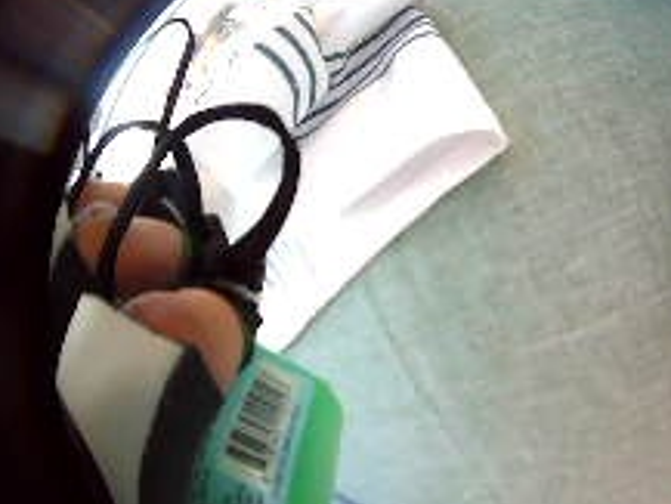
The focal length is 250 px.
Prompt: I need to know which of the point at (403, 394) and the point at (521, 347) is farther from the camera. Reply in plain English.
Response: The point at (403, 394), it's more distant.

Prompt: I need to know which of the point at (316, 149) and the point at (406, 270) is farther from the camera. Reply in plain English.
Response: The point at (316, 149), it's more distant.

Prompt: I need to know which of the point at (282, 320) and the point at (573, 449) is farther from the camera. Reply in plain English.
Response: The point at (282, 320), it's more distant.

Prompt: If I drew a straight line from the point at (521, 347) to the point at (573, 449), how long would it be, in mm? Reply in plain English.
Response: Best guess: 70 mm.

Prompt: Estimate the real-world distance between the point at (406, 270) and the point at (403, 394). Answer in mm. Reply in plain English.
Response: About 71 mm, straight-line.

